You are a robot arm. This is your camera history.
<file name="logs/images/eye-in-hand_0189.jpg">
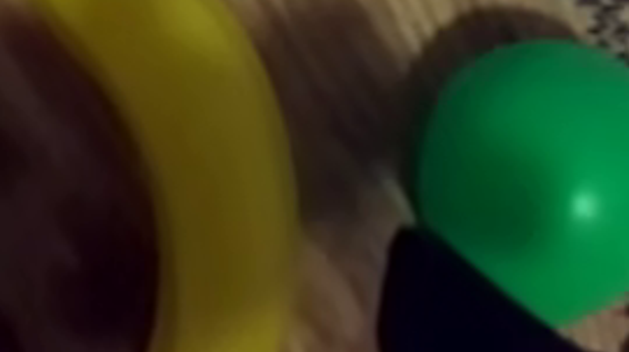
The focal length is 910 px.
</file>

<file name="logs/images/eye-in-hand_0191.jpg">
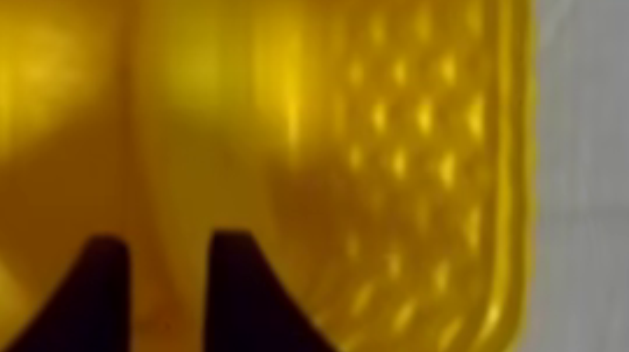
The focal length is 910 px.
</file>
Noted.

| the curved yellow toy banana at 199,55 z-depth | 292 millimetres. |
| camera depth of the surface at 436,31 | 255 millimetres. |
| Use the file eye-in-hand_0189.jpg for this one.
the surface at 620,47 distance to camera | 235 millimetres. |
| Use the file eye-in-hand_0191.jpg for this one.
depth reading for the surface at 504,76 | 228 millimetres. |
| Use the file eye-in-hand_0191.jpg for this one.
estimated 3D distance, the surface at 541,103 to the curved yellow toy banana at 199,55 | 131 millimetres. |
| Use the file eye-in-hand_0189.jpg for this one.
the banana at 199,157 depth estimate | 183 millimetres. |
